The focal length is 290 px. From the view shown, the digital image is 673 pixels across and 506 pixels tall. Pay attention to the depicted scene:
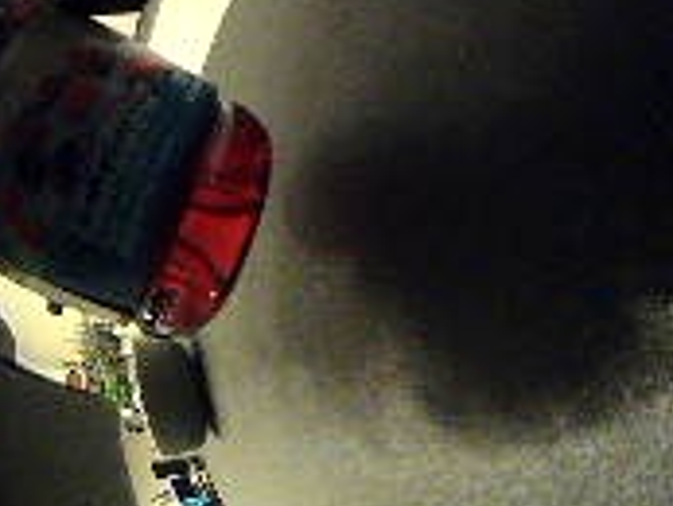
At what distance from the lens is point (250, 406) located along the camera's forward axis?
0.169 metres

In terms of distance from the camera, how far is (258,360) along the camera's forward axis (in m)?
0.146

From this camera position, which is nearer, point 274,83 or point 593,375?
point 593,375

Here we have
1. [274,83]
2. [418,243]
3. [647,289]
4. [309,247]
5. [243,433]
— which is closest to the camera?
[647,289]

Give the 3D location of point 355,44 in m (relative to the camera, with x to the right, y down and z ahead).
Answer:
(0.003, -0.064, 0.079)

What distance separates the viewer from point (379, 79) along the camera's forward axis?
0.069 m

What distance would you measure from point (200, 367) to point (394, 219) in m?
0.336

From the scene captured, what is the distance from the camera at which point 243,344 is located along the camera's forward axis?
0.549 ft

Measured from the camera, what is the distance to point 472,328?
0.161 ft

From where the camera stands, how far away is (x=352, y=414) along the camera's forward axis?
3.26 inches

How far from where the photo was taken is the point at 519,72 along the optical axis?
38 millimetres

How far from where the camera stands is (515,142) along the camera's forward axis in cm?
4.0

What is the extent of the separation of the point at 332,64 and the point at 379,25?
0.94 inches

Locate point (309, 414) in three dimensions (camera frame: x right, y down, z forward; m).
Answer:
(-0.012, 0.058, 0.105)

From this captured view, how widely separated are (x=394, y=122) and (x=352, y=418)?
0.081 metres

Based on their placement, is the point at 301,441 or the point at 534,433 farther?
the point at 301,441

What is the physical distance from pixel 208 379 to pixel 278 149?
0.847 ft

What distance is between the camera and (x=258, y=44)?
0.174 metres

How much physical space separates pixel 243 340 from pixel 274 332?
0.051m

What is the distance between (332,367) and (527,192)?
0.073m

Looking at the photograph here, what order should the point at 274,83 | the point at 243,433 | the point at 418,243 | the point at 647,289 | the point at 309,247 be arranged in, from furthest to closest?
the point at 243,433 > the point at 274,83 > the point at 309,247 > the point at 418,243 > the point at 647,289

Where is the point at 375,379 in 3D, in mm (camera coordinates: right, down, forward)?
(8, 32, 73)

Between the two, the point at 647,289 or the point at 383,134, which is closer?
the point at 647,289
